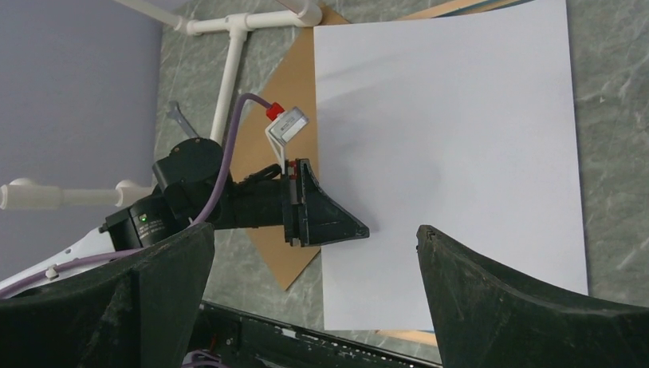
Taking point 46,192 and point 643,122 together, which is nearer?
point 643,122

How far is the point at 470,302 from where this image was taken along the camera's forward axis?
0.091m

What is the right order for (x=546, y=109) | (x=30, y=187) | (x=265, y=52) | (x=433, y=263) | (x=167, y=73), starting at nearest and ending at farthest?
(x=433, y=263)
(x=546, y=109)
(x=30, y=187)
(x=265, y=52)
(x=167, y=73)

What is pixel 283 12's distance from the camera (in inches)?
24.23

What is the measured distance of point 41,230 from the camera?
2.352 ft

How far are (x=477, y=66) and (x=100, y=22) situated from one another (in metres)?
0.858

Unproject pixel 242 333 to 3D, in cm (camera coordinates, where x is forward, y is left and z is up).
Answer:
(64.5, 15.3, -27.9)

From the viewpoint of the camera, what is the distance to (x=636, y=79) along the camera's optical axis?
34.7 centimetres

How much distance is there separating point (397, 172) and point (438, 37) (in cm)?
17.8

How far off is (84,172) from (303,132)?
54.7cm

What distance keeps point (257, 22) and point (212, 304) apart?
0.564 meters

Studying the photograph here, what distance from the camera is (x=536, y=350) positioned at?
2.47 inches

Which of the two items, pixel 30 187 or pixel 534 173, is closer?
pixel 534 173

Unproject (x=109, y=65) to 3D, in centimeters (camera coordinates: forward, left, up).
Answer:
(83.2, 51.8, 28.4)

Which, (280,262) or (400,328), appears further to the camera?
(280,262)

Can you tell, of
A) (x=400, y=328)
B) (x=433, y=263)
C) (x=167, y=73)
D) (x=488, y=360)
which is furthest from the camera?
(x=167, y=73)

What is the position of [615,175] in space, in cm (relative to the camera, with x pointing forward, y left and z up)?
(35.0, -30.1, 0.9)

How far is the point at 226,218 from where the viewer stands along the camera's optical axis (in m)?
0.366

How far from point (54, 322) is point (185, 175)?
28.5 cm

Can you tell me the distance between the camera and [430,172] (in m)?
0.436

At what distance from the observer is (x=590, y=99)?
36.8 centimetres

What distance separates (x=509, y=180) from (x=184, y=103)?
0.719 m

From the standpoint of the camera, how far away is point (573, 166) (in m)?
0.372
